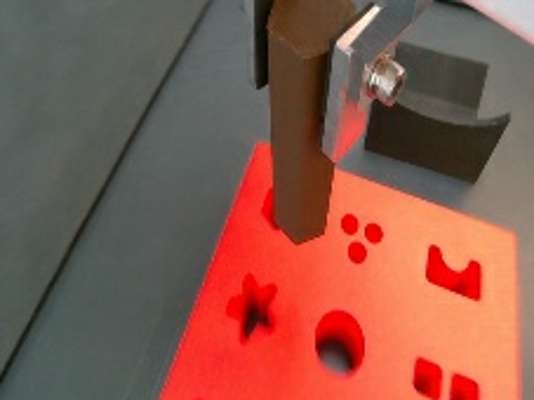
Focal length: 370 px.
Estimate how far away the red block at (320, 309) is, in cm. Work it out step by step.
Actual span ≈ 24.0 cm
Opposite edges: (196, 309), (516, 309)
Span in the image = 516 − 196 = 320 px
Distance = focal length × actual span / span in the image = 370 × 24.0 / 320 = 27.8 cm
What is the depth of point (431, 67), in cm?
42.1
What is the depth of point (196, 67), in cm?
46.8
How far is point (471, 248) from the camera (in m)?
0.297
